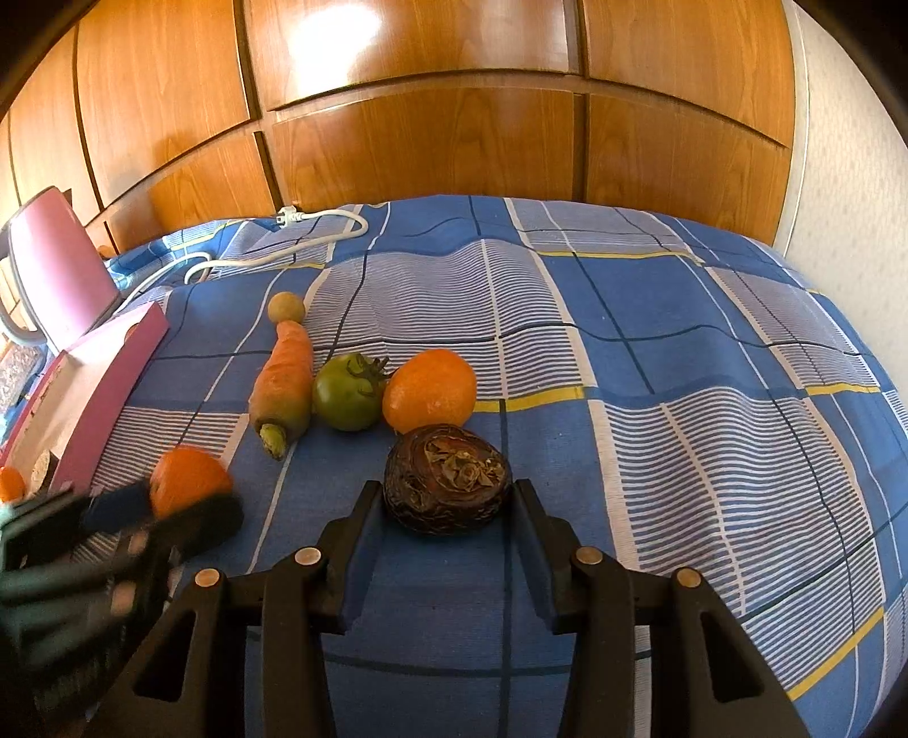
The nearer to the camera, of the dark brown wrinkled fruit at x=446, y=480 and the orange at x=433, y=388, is the dark brown wrinkled fruit.
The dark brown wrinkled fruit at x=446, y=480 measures 4.1 cm across.
